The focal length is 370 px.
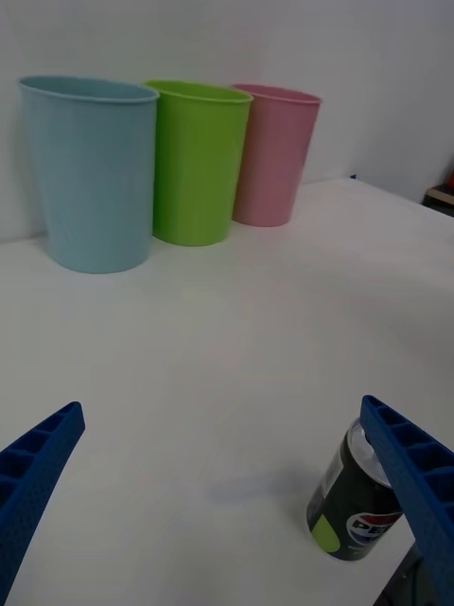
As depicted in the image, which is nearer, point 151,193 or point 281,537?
point 281,537

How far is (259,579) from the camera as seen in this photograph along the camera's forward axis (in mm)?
249

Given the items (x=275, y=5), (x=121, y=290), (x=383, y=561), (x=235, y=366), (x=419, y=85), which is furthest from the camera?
(x=419, y=85)

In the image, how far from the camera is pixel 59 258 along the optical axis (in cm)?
52.5

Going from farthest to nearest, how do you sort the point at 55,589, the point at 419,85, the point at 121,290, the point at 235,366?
the point at 419,85
the point at 121,290
the point at 235,366
the point at 55,589

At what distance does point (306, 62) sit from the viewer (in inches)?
29.63

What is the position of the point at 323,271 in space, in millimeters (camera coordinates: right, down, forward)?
(160, -55, 610)

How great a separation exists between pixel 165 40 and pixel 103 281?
0.38m

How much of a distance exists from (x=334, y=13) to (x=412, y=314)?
2.046 feet

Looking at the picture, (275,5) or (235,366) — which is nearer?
(235,366)

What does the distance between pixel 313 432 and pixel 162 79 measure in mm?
563

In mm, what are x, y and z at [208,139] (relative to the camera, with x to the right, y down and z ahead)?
(-24, -233, 523)

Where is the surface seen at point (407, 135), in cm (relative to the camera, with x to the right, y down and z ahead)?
(57.9, -53.9, 117.5)

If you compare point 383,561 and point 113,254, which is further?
point 113,254

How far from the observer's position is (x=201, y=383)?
15.17 inches

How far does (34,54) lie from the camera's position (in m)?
0.47

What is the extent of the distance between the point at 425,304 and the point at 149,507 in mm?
485

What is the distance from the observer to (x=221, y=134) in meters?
0.53

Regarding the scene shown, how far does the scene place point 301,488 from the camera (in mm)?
305

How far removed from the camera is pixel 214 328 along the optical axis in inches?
18.13

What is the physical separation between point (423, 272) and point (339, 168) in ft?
1.65

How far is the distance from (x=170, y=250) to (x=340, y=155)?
0.66 metres

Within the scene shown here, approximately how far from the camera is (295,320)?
49.3 centimetres
